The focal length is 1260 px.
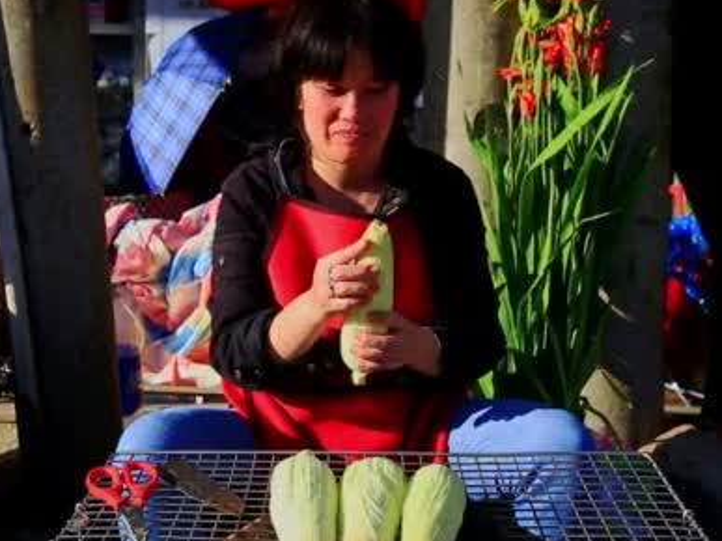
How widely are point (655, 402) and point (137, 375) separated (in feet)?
5.82

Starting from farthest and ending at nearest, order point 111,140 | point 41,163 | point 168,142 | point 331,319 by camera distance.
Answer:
point 111,140, point 168,142, point 41,163, point 331,319

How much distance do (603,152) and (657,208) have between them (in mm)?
460

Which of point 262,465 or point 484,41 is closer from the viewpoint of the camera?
point 262,465

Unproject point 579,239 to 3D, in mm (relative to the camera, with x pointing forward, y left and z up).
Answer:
(2967, -506, 71)

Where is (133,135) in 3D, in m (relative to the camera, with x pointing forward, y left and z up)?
(5.88, 1.07, 0.64)

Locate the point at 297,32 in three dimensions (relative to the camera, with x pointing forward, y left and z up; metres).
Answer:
(2.23, 0.11, 0.42)

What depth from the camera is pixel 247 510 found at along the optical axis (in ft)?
6.01

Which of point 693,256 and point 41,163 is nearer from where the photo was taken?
point 41,163

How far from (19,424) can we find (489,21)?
1611 millimetres

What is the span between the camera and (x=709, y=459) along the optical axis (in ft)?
10.8

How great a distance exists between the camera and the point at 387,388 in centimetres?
224

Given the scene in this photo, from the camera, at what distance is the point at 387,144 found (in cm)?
238

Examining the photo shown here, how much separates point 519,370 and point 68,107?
1286mm

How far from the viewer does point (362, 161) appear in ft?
7.48

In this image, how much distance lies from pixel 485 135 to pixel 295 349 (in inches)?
44.1

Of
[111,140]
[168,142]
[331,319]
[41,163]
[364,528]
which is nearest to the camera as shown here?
[364,528]

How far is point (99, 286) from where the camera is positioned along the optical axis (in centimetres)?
325

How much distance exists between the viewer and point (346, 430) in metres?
2.24

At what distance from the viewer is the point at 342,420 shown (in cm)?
224

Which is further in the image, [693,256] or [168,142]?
[168,142]

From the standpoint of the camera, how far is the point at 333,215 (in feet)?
7.43

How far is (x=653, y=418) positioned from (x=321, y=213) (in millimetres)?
1487
